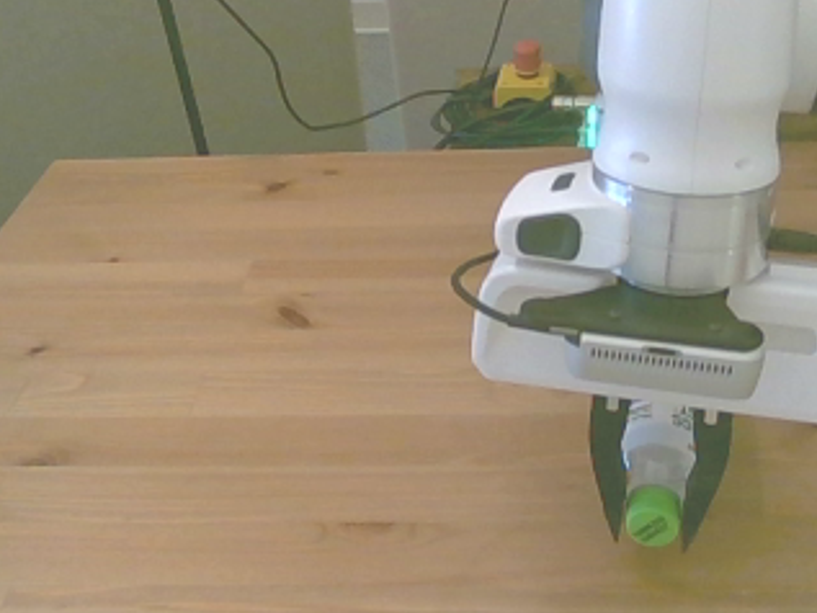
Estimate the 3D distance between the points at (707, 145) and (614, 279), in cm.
9.1
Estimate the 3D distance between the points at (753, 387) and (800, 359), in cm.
2.7
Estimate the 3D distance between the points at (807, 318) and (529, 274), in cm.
13.4
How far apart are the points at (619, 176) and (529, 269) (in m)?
0.069
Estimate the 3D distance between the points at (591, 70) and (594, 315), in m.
0.122
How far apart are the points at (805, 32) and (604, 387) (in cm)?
20.4
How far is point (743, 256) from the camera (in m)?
0.462
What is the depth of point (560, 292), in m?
0.507
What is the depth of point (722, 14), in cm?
41.0
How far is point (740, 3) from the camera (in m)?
0.409
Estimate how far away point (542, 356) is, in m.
0.521
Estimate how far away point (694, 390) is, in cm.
50.9
